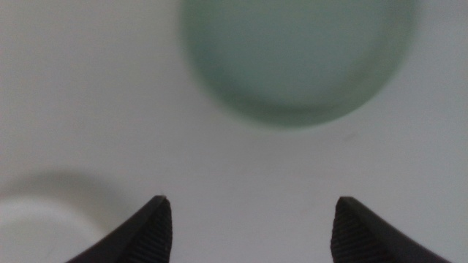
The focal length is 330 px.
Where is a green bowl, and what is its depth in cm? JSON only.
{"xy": [300, 59], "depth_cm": 28.5}
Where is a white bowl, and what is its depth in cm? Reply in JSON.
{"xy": [30, 226], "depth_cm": 28.4}
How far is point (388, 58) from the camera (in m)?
0.281
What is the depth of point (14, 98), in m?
0.300
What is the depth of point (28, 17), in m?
0.309
